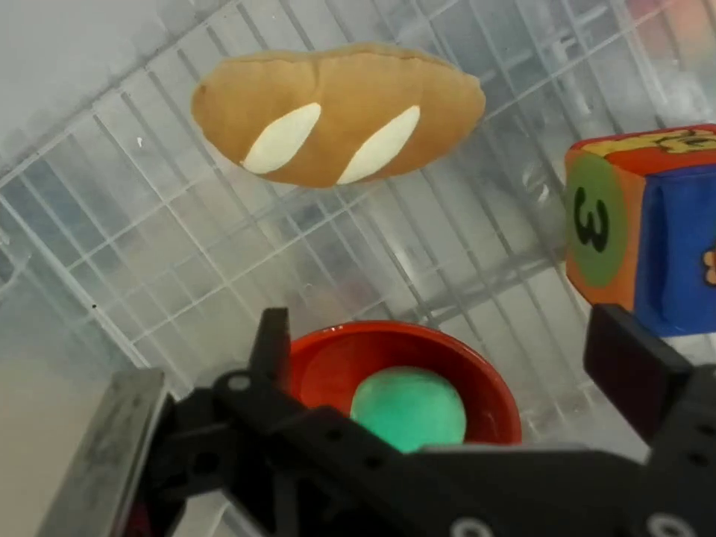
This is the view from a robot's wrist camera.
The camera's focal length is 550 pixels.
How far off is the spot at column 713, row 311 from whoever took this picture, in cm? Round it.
22 cm.
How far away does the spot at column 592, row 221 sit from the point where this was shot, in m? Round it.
0.25 m.
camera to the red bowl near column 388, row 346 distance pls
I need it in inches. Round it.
12 in.
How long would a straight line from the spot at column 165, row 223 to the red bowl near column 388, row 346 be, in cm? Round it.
15 cm.
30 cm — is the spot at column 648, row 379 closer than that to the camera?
Yep.
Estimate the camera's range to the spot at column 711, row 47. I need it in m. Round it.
0.28 m.
